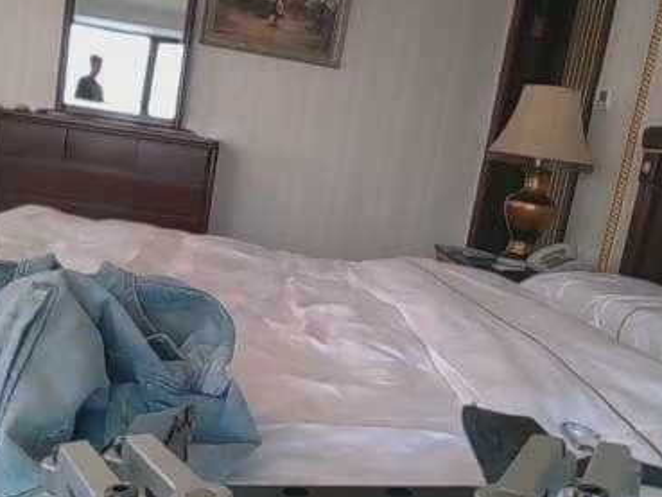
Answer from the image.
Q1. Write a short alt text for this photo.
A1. Bedroom with denim clothing on a white bed

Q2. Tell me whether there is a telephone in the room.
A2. Yes, there is a telephone beside the lamp.

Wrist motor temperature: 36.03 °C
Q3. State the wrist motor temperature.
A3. 36.03 °C

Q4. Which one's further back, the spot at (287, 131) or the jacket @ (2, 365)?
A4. The spot at (287, 131) is further.

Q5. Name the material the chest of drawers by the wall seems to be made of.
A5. Dark wood

